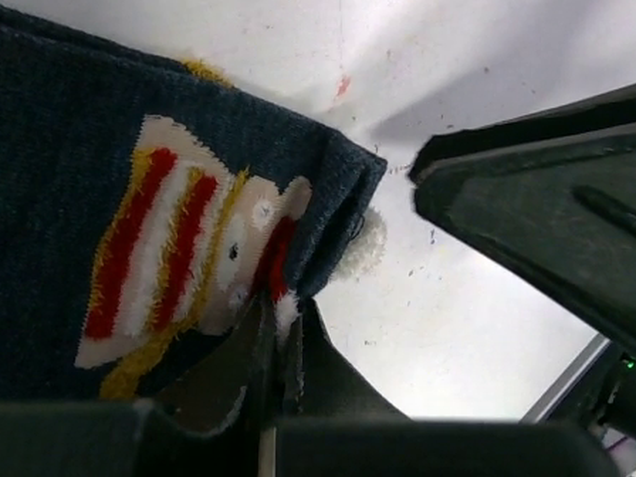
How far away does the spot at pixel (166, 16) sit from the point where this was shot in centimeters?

11.4

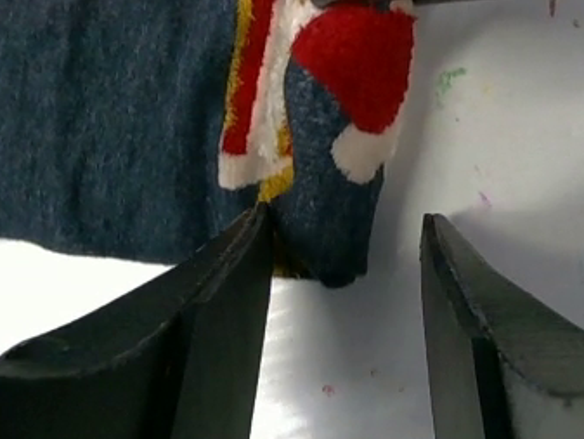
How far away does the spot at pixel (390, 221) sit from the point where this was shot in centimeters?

16.1

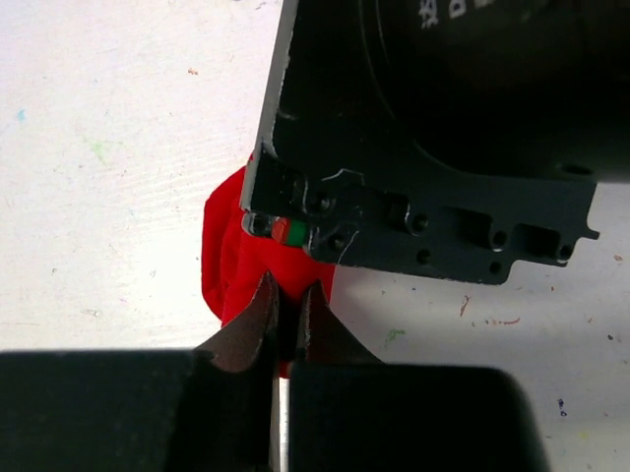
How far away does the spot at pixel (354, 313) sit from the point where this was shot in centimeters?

16.8

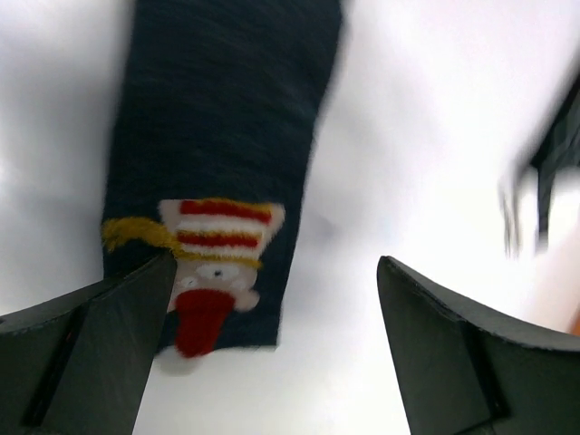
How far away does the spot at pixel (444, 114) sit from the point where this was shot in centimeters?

19.4

